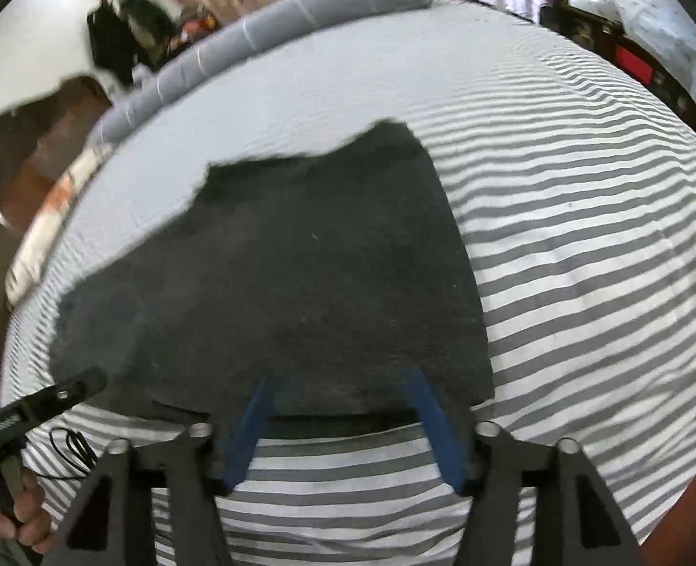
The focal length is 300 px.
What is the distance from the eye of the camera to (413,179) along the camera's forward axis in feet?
0.666

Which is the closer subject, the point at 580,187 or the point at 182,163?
the point at 580,187

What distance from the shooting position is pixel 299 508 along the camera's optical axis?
0.142m

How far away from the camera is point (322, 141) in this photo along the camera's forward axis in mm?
277

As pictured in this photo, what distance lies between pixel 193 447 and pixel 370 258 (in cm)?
15.2

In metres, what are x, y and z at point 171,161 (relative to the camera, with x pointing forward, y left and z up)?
(0.414, 0.302, 0.214)

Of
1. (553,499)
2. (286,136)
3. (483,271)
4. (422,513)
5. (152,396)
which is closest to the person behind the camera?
(553,499)

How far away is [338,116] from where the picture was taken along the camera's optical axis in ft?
0.983

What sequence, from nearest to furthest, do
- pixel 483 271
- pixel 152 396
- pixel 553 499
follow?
pixel 553 499
pixel 483 271
pixel 152 396

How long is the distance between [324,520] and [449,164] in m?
0.266

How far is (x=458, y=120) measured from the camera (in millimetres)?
239

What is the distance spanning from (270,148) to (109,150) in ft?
3.437

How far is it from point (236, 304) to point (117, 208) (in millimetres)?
432

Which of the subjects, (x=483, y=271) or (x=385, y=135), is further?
(x=385, y=135)

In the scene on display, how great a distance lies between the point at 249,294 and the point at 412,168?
5.97 inches

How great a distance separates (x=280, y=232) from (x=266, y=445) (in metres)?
0.156

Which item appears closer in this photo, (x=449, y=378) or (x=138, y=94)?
(x=449, y=378)

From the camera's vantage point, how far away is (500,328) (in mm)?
148

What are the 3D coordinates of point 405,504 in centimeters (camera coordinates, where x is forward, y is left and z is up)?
(12.8, -3.3, -12.2)

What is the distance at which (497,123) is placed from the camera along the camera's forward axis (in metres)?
0.225

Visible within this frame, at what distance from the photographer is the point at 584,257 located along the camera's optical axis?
145 mm

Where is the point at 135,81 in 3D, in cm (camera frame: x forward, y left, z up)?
(135.8, 153.5, 151.1)

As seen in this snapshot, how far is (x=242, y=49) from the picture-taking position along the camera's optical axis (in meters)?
0.688
